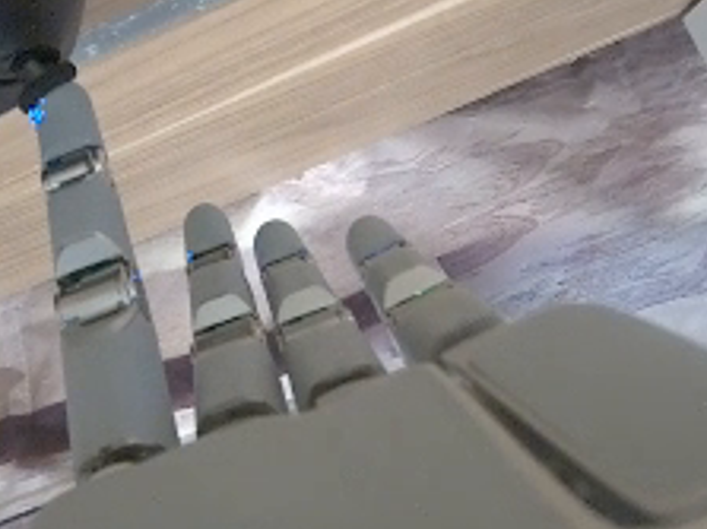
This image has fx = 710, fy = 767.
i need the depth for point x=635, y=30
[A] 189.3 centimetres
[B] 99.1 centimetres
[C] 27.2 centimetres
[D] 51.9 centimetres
[D] 51.9 centimetres
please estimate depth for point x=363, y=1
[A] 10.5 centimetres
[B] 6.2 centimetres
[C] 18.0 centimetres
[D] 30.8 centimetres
[D] 30.8 centimetres
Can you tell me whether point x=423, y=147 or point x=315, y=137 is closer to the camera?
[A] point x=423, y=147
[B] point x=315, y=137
[B] point x=315, y=137
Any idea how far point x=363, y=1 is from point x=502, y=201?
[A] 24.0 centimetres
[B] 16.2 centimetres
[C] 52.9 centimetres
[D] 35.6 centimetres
[A] 24.0 centimetres
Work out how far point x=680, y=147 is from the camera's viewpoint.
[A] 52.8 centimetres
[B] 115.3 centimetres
[A] 52.8 centimetres
